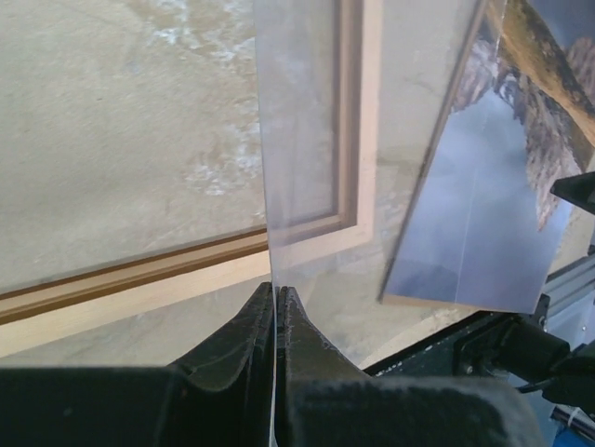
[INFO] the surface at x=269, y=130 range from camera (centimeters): 23
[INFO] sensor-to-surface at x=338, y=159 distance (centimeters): 27
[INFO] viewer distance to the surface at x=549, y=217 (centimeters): 46
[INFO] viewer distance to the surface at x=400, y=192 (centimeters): 31
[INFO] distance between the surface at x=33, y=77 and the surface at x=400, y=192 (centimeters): 24
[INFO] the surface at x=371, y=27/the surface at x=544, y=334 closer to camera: surface at x=371, y=27
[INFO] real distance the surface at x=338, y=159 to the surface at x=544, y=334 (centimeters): 36
